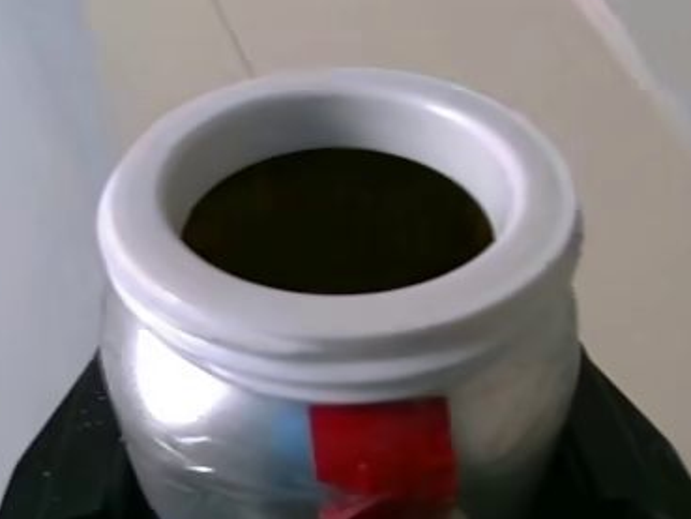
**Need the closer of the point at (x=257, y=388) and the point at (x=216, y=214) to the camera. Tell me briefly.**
The point at (x=257, y=388) is closer.

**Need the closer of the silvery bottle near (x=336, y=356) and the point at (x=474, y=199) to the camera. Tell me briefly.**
The silvery bottle near (x=336, y=356) is closer.

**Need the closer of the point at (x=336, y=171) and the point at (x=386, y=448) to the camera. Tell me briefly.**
The point at (x=386, y=448) is closer.

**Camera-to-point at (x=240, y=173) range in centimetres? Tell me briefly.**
It's about 9.1cm away.

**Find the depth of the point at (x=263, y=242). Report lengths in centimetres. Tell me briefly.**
That's 9.8cm.

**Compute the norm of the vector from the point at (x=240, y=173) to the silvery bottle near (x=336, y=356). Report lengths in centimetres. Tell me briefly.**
About 3.6cm, straight-line.

